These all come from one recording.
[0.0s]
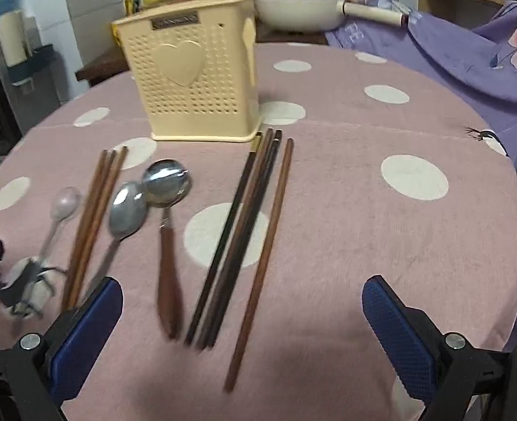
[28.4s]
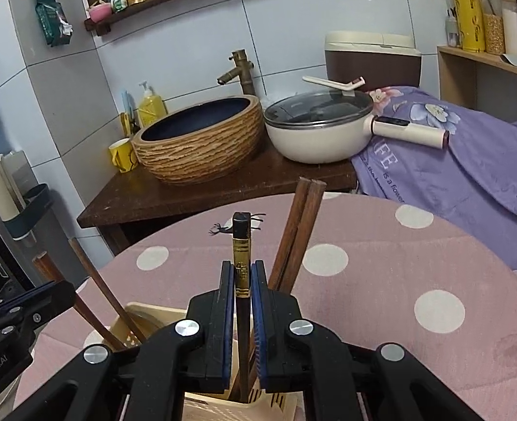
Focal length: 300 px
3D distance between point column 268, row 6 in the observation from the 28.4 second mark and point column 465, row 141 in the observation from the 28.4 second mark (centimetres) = 75.1
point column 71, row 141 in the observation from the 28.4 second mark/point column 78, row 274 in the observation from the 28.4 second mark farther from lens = point column 78, row 274 in the observation from the 28.4 second mark
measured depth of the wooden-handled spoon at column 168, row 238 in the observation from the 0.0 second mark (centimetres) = 22.7
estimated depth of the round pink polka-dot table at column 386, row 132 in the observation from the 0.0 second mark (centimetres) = 32.1
